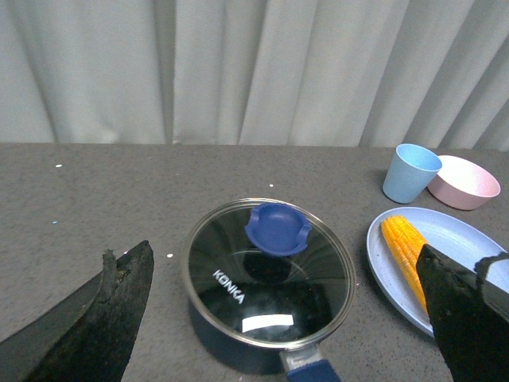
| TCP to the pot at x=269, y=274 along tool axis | 14.1 centimetres |
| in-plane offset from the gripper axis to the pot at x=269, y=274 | right: 0.4 centimetres and down: 14.5 centimetres |
